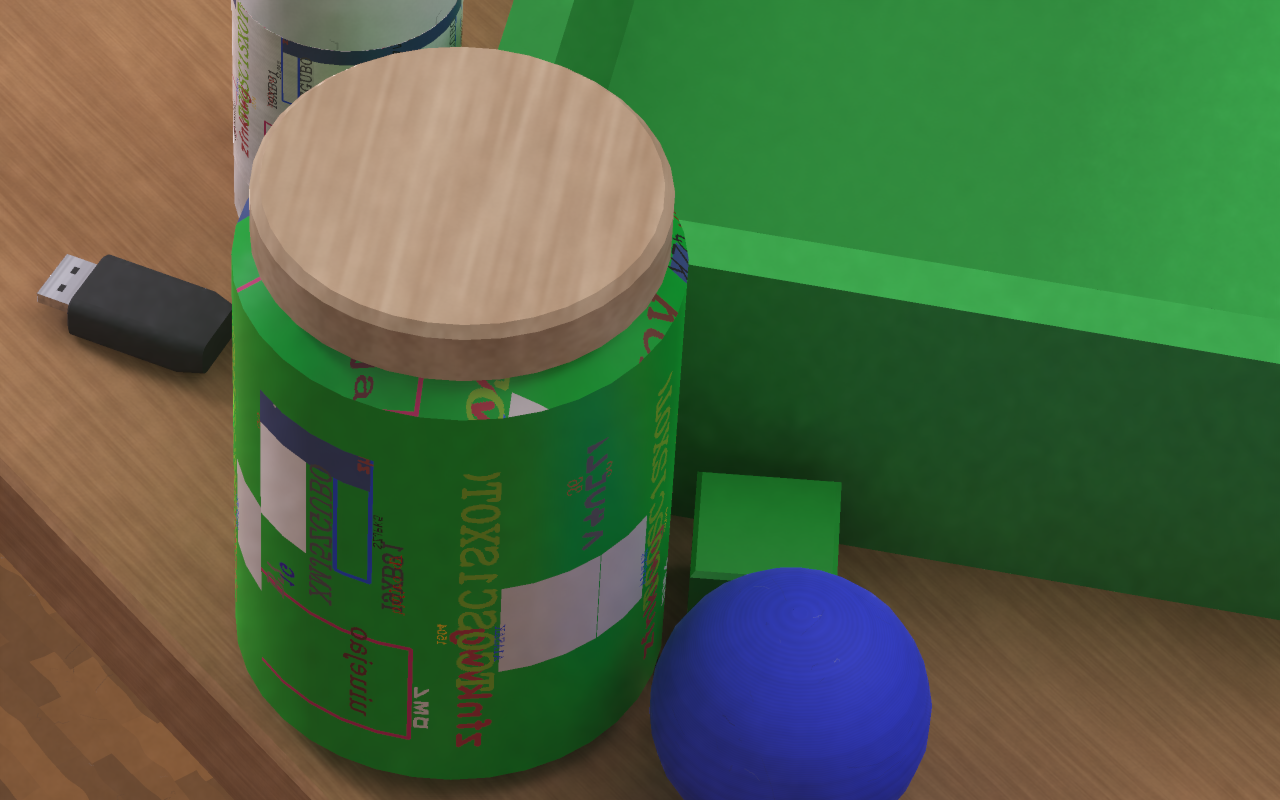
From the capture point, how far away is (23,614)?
2.024 metres

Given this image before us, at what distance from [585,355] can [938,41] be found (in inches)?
10.32

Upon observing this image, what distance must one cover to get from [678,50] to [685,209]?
0.177 feet

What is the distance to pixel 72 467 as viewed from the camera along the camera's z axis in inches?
46.48

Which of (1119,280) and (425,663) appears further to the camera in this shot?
(1119,280)

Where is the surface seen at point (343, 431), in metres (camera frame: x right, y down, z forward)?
(-0.057, 0.006, 1.051)

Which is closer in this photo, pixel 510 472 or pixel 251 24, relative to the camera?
pixel 510 472

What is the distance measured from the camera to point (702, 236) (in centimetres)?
113.1

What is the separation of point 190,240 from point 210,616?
0.114 meters

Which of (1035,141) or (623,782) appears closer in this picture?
(623,782)

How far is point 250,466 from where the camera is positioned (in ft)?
3.566

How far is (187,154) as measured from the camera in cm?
125.1

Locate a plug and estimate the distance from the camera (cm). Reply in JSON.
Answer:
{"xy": [140, 312], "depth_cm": 120.0}

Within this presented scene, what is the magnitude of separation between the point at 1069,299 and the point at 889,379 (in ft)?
0.139

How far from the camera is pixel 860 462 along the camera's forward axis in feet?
3.793

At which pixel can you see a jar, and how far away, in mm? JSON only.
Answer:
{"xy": [455, 411], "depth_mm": 1041}

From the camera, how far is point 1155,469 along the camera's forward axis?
114.1 centimetres

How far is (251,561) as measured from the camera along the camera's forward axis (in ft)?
3.631

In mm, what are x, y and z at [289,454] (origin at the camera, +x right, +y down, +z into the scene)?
(-68, 11, 1067)
